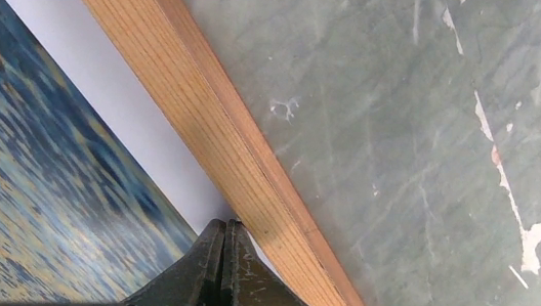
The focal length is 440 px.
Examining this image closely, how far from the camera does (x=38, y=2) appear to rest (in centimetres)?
10.4

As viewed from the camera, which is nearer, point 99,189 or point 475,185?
point 99,189

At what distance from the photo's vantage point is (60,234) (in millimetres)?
133

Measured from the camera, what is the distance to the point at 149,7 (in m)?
0.105

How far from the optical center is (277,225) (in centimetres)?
13.7

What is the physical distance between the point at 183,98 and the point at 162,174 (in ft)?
0.090

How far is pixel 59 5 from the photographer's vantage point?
0.347ft

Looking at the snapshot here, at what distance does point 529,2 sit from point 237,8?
0.336ft

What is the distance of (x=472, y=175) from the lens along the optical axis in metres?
0.183

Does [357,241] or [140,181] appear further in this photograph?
[357,241]

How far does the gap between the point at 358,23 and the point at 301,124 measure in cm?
3.7

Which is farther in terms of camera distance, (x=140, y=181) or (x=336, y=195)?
(x=336, y=195)

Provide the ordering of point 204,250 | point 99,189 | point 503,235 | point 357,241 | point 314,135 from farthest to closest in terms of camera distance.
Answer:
point 503,235
point 357,241
point 314,135
point 99,189
point 204,250

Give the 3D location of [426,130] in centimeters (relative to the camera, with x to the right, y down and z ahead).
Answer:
(5.8, -0.8, 16.8)

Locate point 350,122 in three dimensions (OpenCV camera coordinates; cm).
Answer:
(2.8, -1.1, 15.7)

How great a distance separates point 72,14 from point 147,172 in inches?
1.84

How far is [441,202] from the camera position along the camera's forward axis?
0.605 ft

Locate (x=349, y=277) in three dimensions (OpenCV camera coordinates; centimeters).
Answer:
(3.4, 5.3, 18.8)

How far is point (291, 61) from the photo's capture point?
14.2 cm

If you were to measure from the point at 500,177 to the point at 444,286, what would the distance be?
57 millimetres

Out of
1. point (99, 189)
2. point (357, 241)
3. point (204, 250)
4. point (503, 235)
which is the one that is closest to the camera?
point (204, 250)

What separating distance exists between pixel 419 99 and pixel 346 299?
0.079 m

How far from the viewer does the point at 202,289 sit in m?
0.084
